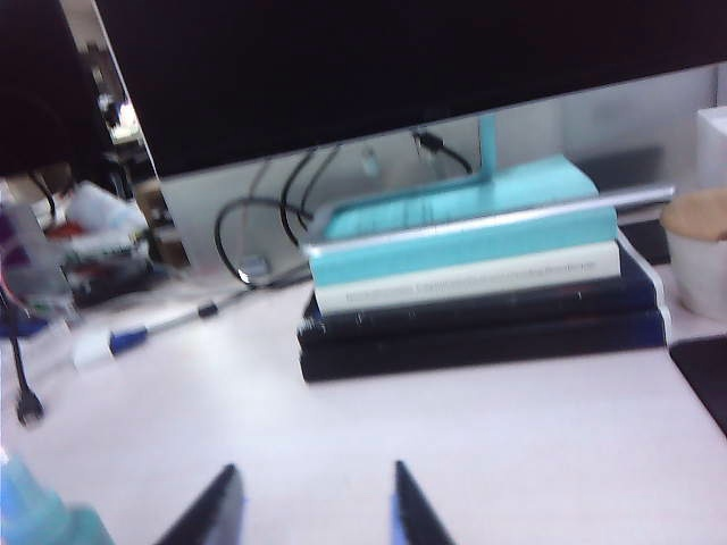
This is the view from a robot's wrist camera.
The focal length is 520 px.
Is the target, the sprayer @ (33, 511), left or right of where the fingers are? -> I'd say left.
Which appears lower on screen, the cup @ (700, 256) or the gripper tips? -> The gripper tips are lower in the picture.
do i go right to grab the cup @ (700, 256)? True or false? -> True.
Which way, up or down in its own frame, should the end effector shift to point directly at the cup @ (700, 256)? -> In the tool frame, pointing straight at the cup @ (700, 256) requires the gripper to move down.
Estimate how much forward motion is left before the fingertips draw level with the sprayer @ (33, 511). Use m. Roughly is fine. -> 0.08 meters in the pointing direction.
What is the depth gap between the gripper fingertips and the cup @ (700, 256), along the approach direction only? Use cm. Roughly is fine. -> The cup @ (700, 256) is 28 centimeters ahead.
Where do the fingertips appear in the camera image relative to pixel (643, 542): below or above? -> In the camera image, the fingertips are above pixel (643, 542).
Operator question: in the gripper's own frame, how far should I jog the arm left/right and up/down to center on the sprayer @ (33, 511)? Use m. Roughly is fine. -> It's 0.15 meters to the left and 0.13 meters down in the gripper's frame.
